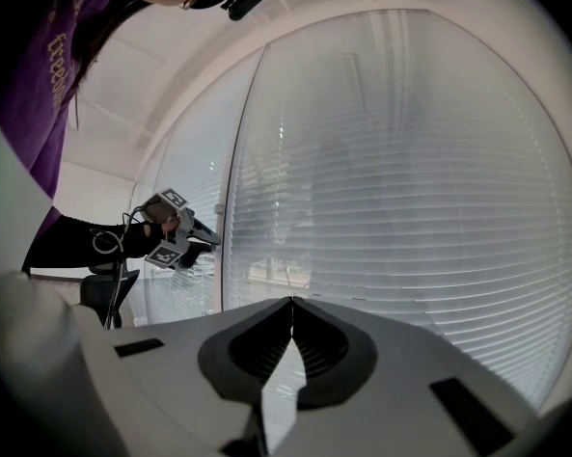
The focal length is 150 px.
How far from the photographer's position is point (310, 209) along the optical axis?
11.43 inches

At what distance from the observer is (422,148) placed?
0.185 metres

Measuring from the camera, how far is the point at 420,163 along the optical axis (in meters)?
0.189

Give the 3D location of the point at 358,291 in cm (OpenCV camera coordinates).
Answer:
(12.6, 11.2, 22.8)

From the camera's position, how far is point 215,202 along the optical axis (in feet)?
1.514

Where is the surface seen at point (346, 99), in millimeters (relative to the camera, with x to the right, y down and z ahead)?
(146, -319, 268)

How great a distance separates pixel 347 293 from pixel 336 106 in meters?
0.422

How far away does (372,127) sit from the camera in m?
0.236

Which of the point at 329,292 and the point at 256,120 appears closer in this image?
the point at 329,292

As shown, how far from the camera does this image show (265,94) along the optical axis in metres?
0.420

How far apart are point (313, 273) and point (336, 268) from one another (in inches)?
1.76

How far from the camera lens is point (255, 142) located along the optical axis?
40.1cm

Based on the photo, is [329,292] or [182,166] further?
[182,166]

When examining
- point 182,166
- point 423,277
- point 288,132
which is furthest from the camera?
point 182,166

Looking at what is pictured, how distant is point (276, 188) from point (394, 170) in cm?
25.4

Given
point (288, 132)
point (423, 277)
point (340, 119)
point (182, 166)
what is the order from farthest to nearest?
point (182, 166)
point (288, 132)
point (340, 119)
point (423, 277)

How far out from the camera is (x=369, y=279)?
8.70 inches

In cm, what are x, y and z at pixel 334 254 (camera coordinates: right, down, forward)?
(8.8, 4.8, 25.7)

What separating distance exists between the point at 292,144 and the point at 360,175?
187mm

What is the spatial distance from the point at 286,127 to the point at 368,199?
28.9cm

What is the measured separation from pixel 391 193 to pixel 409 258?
117 mm

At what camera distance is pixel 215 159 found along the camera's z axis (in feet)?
1.656

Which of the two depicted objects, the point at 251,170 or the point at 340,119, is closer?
the point at 340,119
